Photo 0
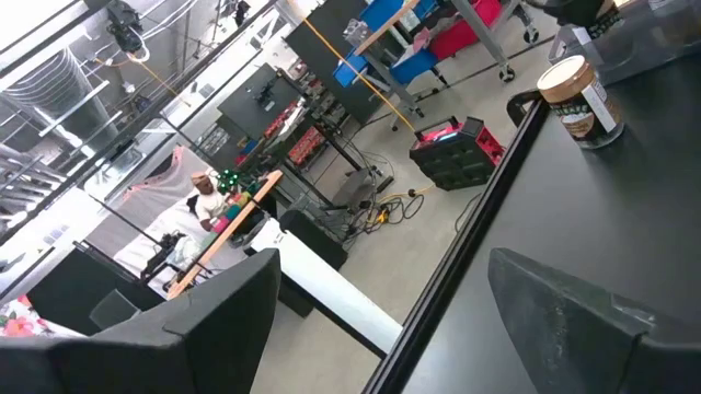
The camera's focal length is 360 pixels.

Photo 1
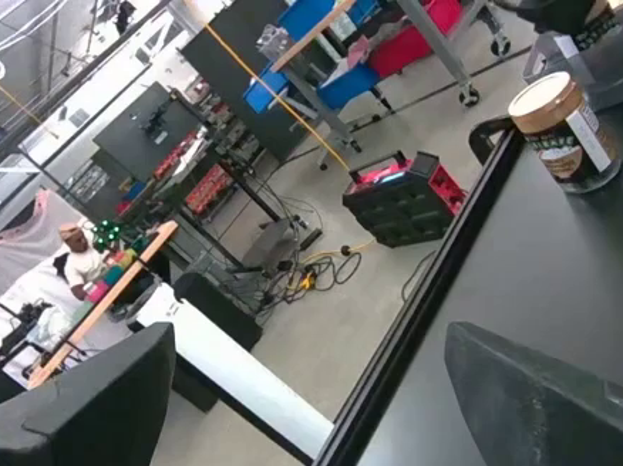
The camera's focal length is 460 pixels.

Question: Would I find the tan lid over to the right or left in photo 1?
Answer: right

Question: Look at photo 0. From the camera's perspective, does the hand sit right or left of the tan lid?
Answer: left

